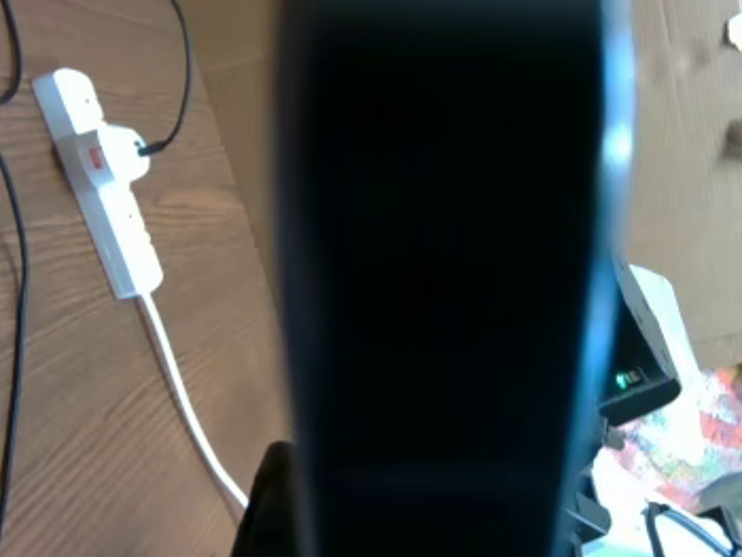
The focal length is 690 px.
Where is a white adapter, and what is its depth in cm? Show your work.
Pixel: (107, 164)
Edge pixels: (68, 68), (156, 286)
Span in pixels = sqrt((156 - 68)**2 + (286 - 68)**2) = 235 px
True span ~ 20.4 cm
Distance = focal length * true span / span in pixels = 690 * 20.4 / 235 = 59.9 cm
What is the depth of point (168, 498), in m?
0.639
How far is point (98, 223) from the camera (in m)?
0.615
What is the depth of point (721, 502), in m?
1.107
